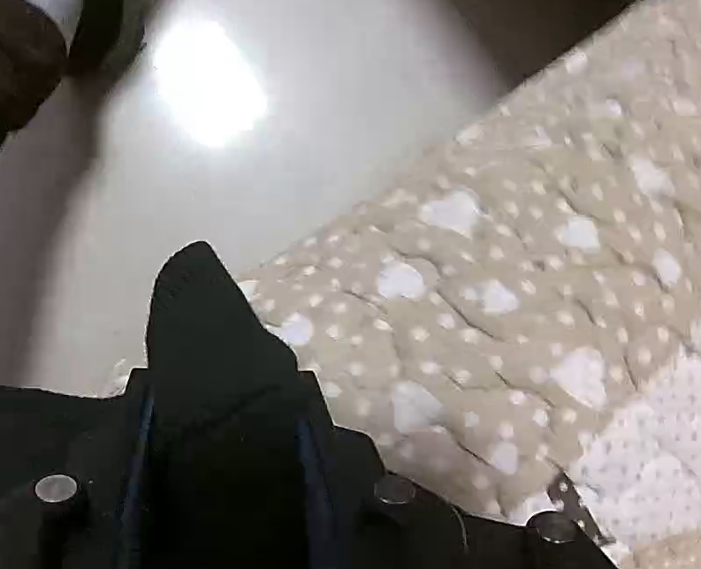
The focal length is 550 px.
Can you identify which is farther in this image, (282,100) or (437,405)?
(282,100)

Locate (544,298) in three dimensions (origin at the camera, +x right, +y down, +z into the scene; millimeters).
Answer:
(46, 4, 121)

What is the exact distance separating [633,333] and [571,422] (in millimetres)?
25

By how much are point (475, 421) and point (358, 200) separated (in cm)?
35.3

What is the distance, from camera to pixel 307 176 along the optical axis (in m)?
0.44

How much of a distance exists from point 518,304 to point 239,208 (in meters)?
0.35

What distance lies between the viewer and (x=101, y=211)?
417 mm

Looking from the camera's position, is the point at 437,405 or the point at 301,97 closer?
the point at 437,405

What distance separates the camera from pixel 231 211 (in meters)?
0.43

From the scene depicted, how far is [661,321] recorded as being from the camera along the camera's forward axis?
114 millimetres

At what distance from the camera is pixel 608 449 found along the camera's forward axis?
10.8 centimetres

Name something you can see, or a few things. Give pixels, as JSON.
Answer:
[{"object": "pants", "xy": [208, 325]}]

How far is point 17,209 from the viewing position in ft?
1.33

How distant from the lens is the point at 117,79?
0.42 m

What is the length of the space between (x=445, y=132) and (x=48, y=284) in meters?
0.37

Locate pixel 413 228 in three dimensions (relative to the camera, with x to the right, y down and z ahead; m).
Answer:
(0.017, -0.014, 0.142)

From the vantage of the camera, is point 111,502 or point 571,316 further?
point 571,316

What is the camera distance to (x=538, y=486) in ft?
0.35
